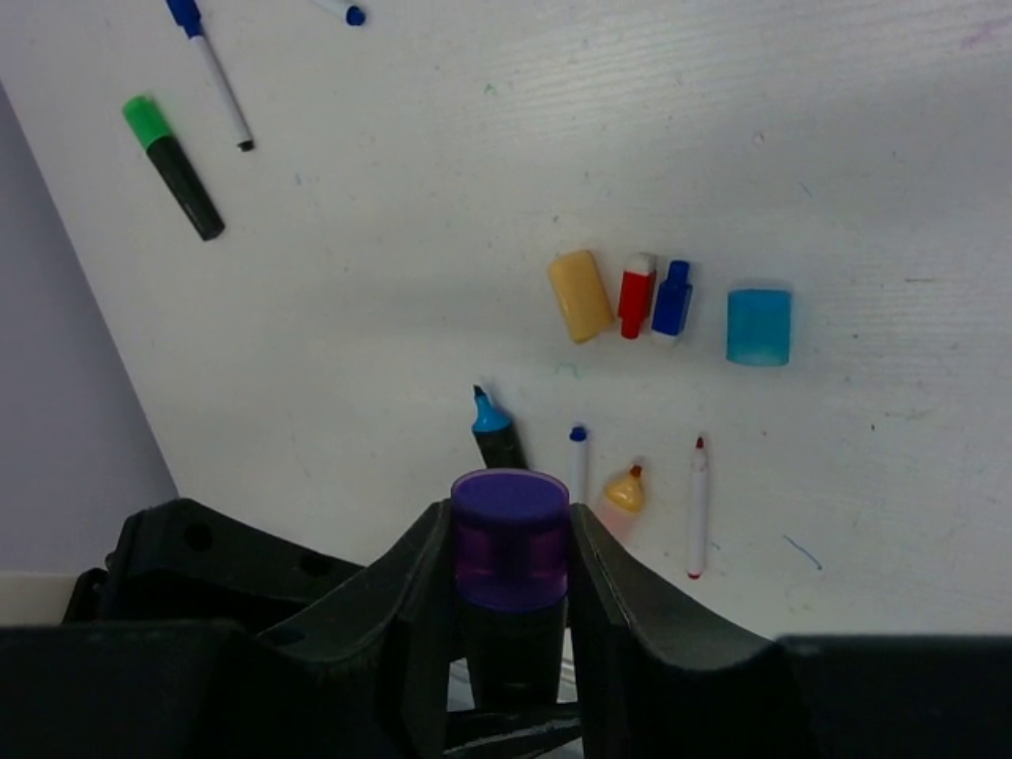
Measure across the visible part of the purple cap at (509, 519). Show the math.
True span ≈ 3.1 cm
Endpoints: (509, 470), (509, 611)
Apparent span = 611 − 470 = 141 px
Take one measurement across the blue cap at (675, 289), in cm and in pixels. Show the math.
True span ≈ 3.4 cm
Endpoints: (666, 333), (681, 260)
Apparent span = √((681 − 666)² + (333 − 260)²) = 75 px
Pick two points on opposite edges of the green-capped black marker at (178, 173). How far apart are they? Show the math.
True span ≈ 10.9 cm
Endpoints: (133, 98), (216, 236)
Apparent span = √((216 − 133)² + (236 − 98)²) = 161 px
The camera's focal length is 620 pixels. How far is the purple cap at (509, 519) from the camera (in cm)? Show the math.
Depth = focal length × true span ÷ apparent span = 620 × 3.1 ÷ 141 = 13.6 cm
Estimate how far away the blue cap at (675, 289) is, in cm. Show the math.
Depth = focal length × true span ÷ apparent span = 620 × 3.4 ÷ 75 = 28.1 cm
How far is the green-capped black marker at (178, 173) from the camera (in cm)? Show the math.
Depth = focal length × true span ÷ apparent span = 620 × 10.9 ÷ 161 = 42.0 cm
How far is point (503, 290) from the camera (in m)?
0.34
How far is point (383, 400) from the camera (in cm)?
43.6
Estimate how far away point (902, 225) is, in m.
0.23
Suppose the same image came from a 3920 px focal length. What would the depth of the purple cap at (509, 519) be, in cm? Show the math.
Depth = focal length × true span ÷ apparent span = 3920 × 3.1 ÷ 141 = 86.2 cm
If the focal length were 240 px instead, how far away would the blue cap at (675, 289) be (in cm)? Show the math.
Depth = focal length × true span ÷ apparent span = 240 × 3.4 ÷ 75 = 10.9 cm
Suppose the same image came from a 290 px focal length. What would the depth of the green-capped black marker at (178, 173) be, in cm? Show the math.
Depth = focal length × true span ÷ apparent span = 290 × 10.9 ÷ 161 = 19.6 cm
